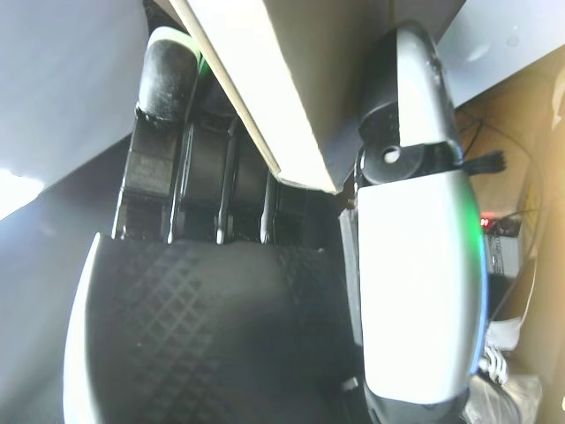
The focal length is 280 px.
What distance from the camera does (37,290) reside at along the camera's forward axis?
453 millimetres

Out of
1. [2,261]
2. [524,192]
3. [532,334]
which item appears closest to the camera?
[2,261]

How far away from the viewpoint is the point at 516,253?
0.619 meters

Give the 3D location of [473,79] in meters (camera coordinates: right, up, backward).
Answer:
(0.284, 0.221, -0.402)

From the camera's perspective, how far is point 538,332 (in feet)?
2.897

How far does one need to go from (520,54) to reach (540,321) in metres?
0.938

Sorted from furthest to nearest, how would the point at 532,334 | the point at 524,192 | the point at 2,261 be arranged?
the point at 532,334
the point at 524,192
the point at 2,261

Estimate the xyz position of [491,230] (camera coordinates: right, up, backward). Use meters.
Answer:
(0.480, -0.007, -0.630)

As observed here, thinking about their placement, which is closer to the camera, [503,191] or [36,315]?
[36,315]

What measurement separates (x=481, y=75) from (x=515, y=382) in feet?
3.168

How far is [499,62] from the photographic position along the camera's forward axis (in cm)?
36.5

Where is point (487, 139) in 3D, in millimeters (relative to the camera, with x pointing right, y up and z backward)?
(536, 233, -712)

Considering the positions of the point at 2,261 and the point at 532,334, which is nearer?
the point at 2,261

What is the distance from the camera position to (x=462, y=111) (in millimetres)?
819

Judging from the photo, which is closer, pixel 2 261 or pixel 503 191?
pixel 2 261

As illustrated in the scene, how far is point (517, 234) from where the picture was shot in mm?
589

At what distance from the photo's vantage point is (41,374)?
1.516ft

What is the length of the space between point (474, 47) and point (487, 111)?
1.582 feet

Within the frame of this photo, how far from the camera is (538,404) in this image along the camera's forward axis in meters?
0.848

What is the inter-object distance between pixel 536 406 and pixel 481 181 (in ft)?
2.593

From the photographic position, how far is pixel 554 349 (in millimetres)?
890

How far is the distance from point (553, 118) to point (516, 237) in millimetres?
301

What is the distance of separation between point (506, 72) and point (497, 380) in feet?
2.993
